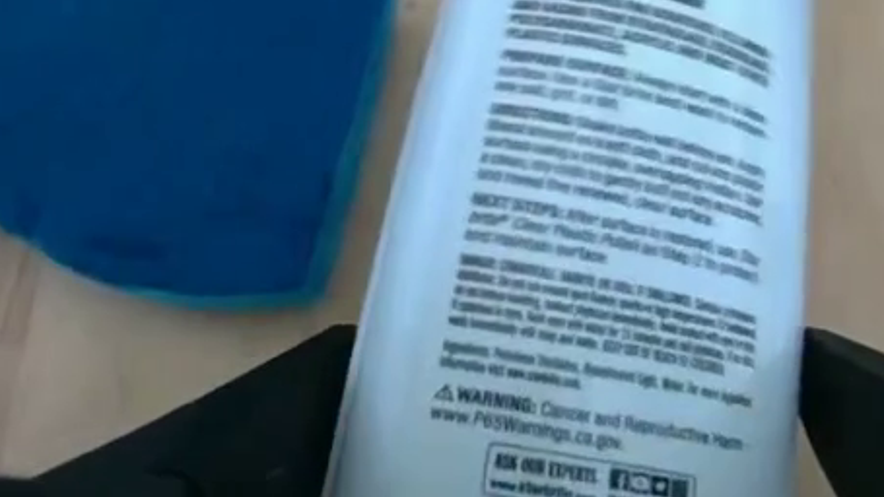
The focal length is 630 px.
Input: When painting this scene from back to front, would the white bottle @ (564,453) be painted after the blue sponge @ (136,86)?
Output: yes
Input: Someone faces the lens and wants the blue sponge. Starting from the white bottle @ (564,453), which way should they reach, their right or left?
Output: right
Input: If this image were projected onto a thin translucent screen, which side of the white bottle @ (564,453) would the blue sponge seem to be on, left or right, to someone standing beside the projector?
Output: left
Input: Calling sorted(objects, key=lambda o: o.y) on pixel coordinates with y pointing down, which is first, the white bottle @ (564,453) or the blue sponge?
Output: the blue sponge
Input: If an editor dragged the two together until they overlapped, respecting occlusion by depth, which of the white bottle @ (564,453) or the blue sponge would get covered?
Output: the blue sponge
